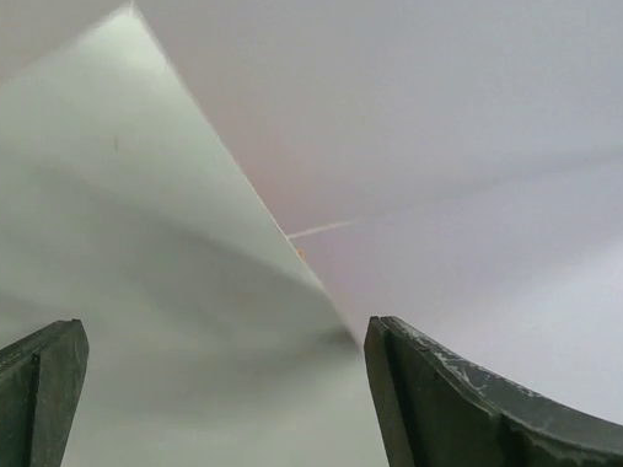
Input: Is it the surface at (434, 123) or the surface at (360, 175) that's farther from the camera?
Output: the surface at (360, 175)
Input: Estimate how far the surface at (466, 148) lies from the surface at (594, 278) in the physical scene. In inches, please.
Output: 12.3 inches
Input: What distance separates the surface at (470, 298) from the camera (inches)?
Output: 37.8 inches
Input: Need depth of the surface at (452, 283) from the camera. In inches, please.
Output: 38.4 inches
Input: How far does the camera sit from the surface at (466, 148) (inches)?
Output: 32.9 inches
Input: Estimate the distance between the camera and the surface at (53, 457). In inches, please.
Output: 4.6 inches
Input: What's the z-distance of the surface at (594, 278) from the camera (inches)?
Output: 35.9 inches
